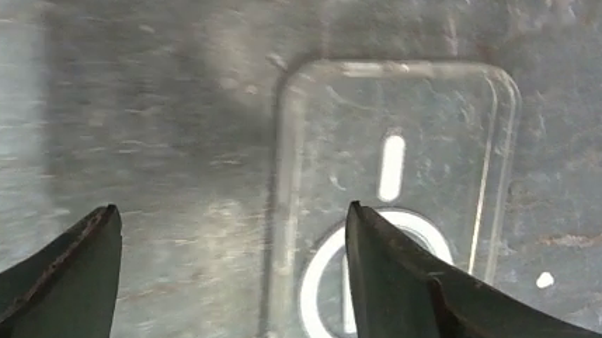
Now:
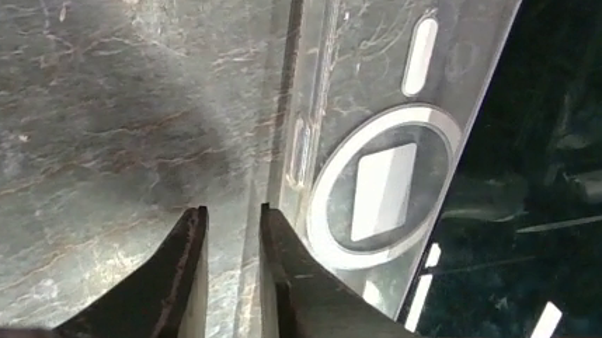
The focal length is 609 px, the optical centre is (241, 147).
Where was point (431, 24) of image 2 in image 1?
[398, 140]
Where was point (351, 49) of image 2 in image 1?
[326, 159]
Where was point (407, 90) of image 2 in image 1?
[383, 196]
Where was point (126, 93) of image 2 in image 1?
[140, 182]
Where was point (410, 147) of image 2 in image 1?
hidden
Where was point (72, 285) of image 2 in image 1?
out of view
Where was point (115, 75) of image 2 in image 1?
[132, 167]
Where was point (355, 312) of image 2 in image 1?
on the gripper
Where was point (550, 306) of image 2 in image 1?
out of view
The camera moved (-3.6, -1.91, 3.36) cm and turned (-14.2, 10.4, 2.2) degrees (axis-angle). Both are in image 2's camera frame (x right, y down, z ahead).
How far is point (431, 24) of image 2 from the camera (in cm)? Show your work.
Same point in image 1: (398, 140)
Lens distortion: small
With the camera's turn undone = (398, 140) rotated by (14.2, -10.4, -2.2) degrees = (284, -16)
Disparity in x = 284 − 431 = -147 px
Pixels from centre = 284 − 241 = 43 px
Depth = (focal length × move right − pixels from centre × move ahead) ÷ disparity = (609 × (-3.6) − 43 × 3.36) ÷ (-147) = (-2192.4 − 144.48) ÷ (-147) = -2336.88 ÷ (-147) = 15.9 cm
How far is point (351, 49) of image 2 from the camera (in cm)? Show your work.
Same point in image 1: (326, 159)
Lens distortion: small
With the camera's turn undone = (326, 159) rotated by (14.2, -10.4, -2.2) degrees = (213, 5)
Disparity in x = 213 − 351 = -138 px
Pixels from centre = 213 − 241 = -28 px
Depth = (focal length × move right − pixels from centre × move ahead) ÷ disparity = (609 × (-3.6) − (-28) × 3.36) ÷ (-138) = (-2192.4 − (-94.08)) ÷ (-138) = -2098.32 ÷ (-138) = 15.2 cm
